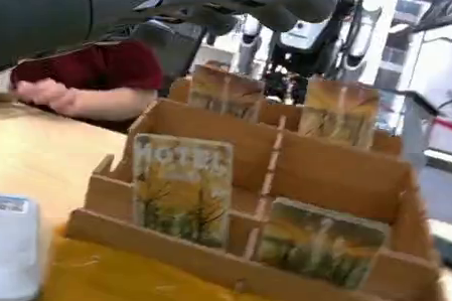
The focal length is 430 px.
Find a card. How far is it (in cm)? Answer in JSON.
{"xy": [182, 165], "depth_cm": 23.0}
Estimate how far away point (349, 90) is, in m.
0.324
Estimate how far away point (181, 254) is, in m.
0.217
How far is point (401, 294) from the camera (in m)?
0.224
